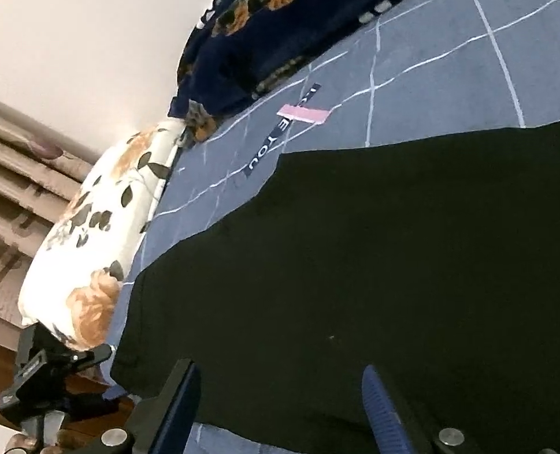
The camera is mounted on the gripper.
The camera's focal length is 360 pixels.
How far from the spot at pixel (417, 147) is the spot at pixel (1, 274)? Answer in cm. ~118.0 centimetres
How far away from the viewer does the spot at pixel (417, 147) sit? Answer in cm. ~20.8 centimetres
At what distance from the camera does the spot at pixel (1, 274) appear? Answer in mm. ~864 millimetres
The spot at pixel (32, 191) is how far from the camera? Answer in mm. ~948 millimetres
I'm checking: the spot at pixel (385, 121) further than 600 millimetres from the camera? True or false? false
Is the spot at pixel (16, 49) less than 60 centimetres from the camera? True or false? false
